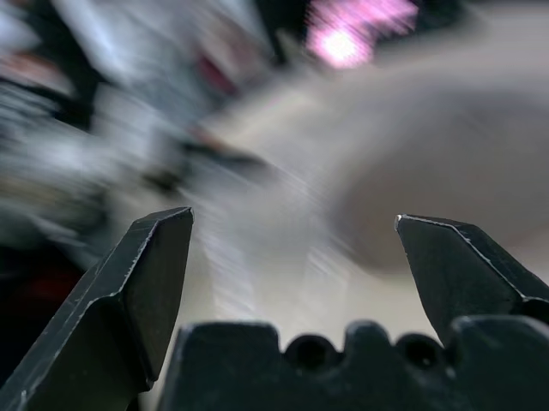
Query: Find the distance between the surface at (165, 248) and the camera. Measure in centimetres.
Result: Approximately 7.7 cm
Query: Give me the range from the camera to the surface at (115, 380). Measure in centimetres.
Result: Approximately 6.2 cm
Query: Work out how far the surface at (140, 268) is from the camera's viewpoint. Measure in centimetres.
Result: Approximately 6.5 cm
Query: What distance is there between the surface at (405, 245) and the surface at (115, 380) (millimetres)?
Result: Approximately 83 mm
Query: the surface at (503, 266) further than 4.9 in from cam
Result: No
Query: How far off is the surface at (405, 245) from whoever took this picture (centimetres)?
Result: Approximately 10.2 cm
